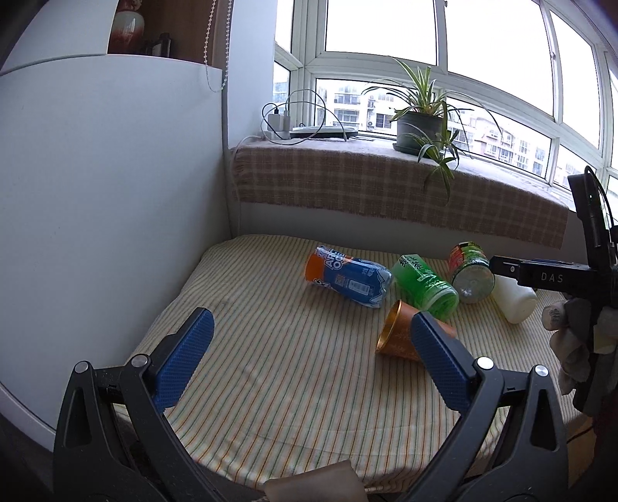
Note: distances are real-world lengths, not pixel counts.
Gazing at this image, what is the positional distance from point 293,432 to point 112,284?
0.30 metres

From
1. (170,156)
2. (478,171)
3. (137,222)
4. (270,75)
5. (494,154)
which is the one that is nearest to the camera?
(137,222)

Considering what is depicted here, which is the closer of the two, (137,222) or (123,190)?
(123,190)

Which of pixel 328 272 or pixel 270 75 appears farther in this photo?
pixel 270 75

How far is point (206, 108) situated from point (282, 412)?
528mm

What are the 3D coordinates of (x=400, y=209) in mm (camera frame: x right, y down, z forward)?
(196, -76, 483)

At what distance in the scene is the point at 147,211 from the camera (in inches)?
12.25

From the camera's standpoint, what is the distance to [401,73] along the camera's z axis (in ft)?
2.91

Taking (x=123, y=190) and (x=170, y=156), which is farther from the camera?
(x=170, y=156)

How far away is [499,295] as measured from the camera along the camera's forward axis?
0.32 meters

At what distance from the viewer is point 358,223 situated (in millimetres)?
521

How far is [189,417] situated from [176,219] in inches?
13.12

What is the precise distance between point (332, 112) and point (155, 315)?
1184 millimetres

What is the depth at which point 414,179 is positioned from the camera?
17.55 inches

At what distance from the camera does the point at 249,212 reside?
22.22 inches

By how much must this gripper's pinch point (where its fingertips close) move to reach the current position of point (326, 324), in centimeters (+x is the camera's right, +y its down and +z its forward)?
(2.3, 7.4, 18.3)

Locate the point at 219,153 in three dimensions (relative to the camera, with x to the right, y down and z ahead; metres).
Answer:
(-0.207, -0.210, 0.488)

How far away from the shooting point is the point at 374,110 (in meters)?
1.06

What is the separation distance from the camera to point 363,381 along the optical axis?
0.769 feet

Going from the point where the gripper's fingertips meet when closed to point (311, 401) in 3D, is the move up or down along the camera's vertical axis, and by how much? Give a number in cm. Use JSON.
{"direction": "down", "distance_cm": 13.1}

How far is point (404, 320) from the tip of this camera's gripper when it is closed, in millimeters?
156

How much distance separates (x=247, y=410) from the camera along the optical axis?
0.20 m

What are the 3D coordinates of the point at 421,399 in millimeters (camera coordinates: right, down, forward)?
(127, 175, 206)

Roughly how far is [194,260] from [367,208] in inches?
15.09

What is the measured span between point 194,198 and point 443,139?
521mm

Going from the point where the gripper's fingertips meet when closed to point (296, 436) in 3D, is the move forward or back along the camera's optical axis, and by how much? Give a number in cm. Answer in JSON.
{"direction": "forward", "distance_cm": 4.4}

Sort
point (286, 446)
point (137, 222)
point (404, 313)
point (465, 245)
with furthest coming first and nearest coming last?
point (465, 245) > point (137, 222) > point (404, 313) > point (286, 446)
